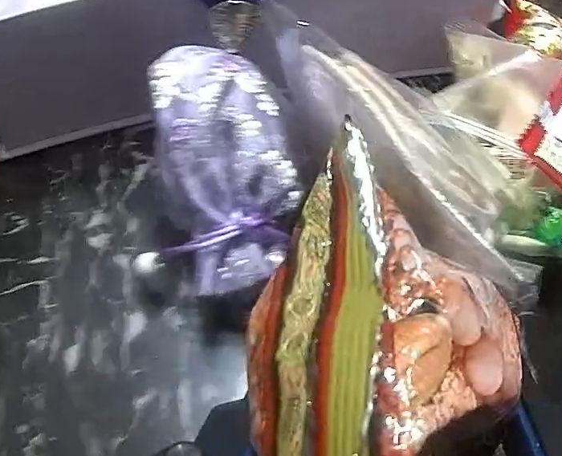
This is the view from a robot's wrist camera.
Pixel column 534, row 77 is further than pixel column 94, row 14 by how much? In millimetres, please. 35 mm
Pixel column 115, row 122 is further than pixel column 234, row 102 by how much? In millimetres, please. 49 mm
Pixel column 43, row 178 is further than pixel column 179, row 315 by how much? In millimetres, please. 25 mm
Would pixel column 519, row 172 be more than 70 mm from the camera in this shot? Yes
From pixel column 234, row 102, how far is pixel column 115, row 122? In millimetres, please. 72 mm
